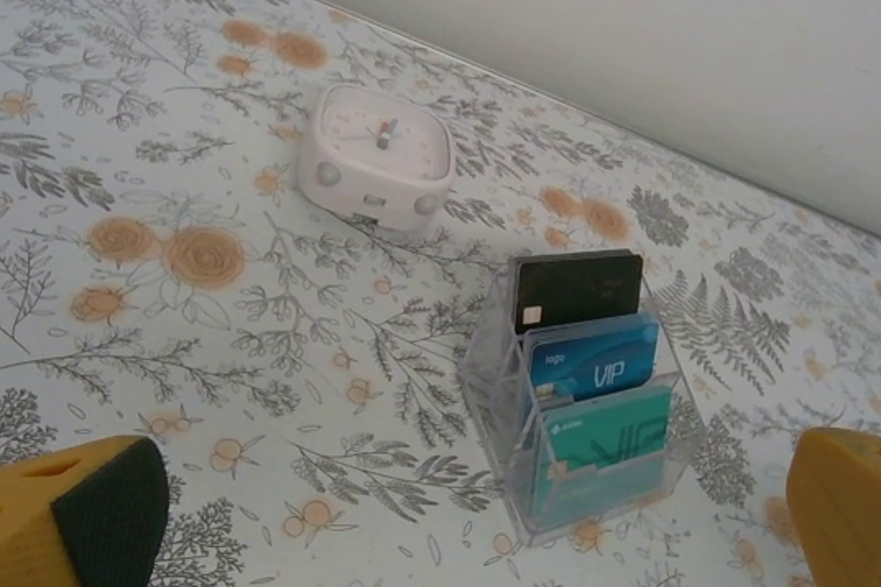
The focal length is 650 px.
In relation to the floral cloth located at (145, 281), is the card holder located at (638, 457) right or left in the image? right
Can you tell me whether moving the gripper 400 mm forward would leave its fingertips short of the card holder located at (638, 457)? no
